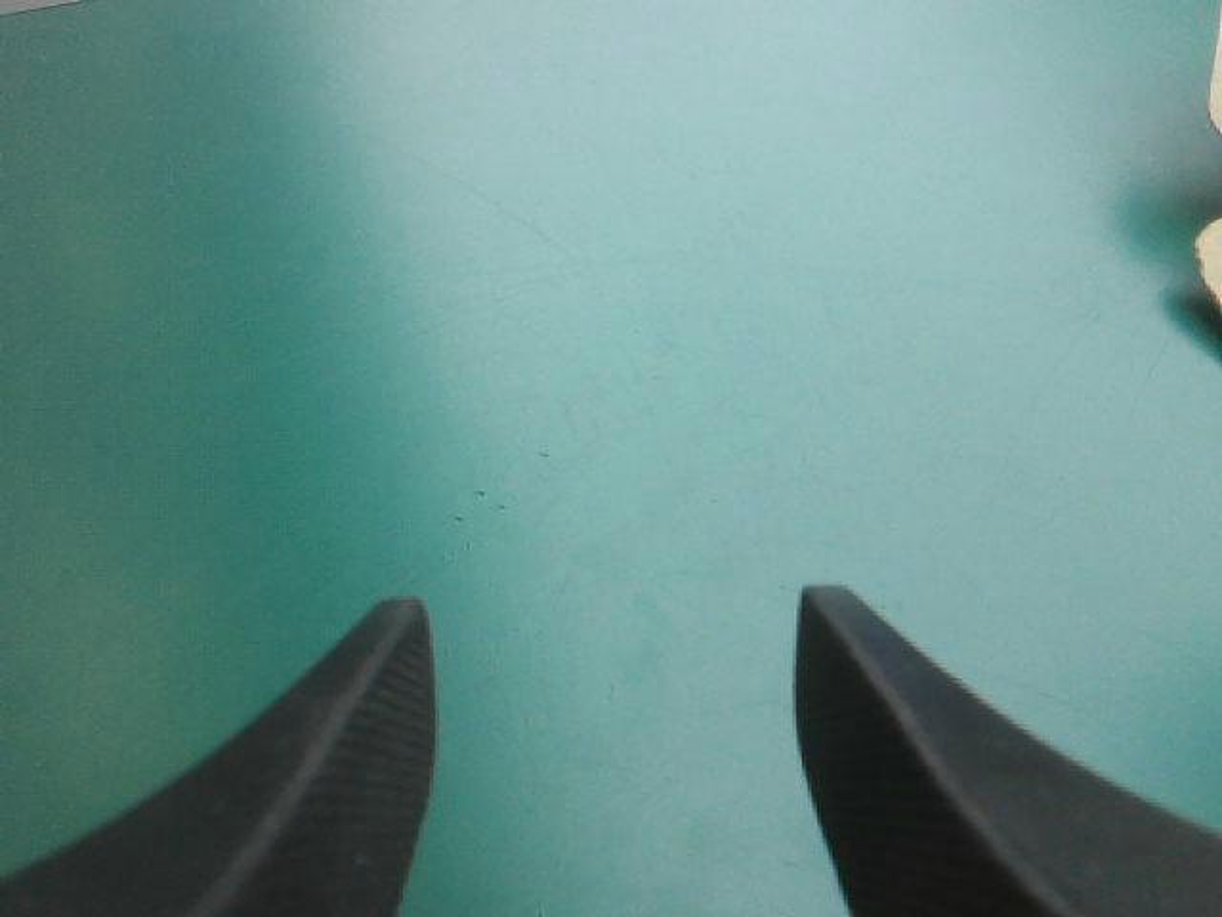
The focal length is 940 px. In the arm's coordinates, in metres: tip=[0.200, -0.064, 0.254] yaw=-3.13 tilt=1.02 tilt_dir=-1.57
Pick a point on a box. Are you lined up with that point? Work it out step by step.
Box: pixel (1213, 268)
Going straight down, the gripper lands: below the image
Gap right in the image: about 0.237 m
Gap up in the image: about 0.212 m
Image right, in the arm's axes = (cos(yaw), sin(yaw)) = (cos(-3.13), sin(-3.13)) = (-1.000, -0.012)
Image up, in the arm's axes = (-sin(yaw), cos(yaw)) = (0.012, -1.000)
Move = gap right * image right + gap up * image up = 0.237 * (-1.000, -0.012) + 0.212 * (0.012, -1.000) = (-0.234, -0.215) m
Target = tip + move = (0.200, -0.064) + (-0.234, -0.215) = (-0.034, -0.279) m
Length of the move = sqrt((-0.234)^2 + (-0.215)^2) = 0.318 m
Lined up (within 0.02 m)? 0.318 >= 0.02, so no
